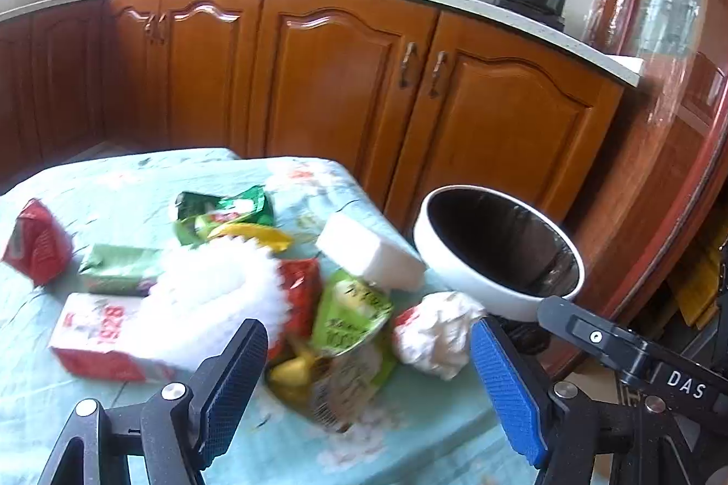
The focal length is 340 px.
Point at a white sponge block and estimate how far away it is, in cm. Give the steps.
Location: (370, 251)
Opposite edges: (360, 279), (382, 236)
Size in the image = sqrt((382 - 360)^2 + (279 - 236)^2) = 48 px
Physical size ≈ 3.0 cm
Distance from the camera = focal length * physical size / size in the image = 340 * 3.0 / 48 = 21.2 cm
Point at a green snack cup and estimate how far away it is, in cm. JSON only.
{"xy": [350, 314], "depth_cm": 20.3}
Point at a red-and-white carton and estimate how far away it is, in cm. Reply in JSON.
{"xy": [101, 341], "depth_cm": 14.4}
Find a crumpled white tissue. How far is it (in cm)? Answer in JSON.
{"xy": [435, 333], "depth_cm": 18.8}
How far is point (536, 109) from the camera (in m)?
0.64
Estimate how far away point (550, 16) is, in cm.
66.9
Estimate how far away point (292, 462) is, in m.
0.15
